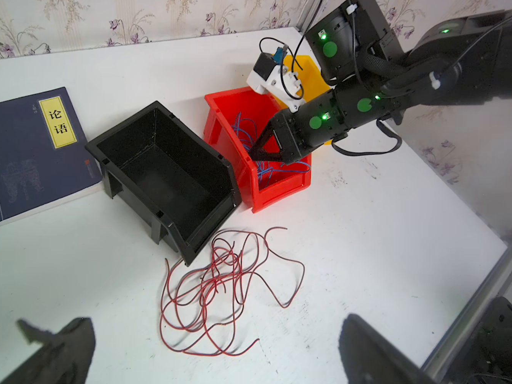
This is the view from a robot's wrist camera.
Measured sideways from the fingers, the position of the red bin near x=243, y=109 is 4.7 cm right.
For the TCP to aim directly at the yellow label near x=52, y=107, the required in-plane correction is 25.7 cm left and 0.4 cm up.
To center on the dark blue book near x=39, y=168, the arm must translate left.
Distance from the fingertips to the black bin near x=162, y=168: 32.8 cm.
